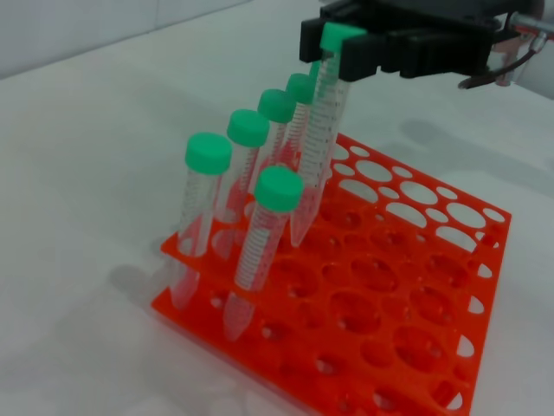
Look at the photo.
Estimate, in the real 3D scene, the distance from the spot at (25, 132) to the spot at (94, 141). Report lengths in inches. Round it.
About 2in
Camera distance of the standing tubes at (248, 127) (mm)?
About 263mm
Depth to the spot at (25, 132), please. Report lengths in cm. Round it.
About 40cm
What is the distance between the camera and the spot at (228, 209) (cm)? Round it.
About 30cm
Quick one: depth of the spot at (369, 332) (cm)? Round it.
About 27cm
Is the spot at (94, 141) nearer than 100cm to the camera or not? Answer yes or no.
Yes
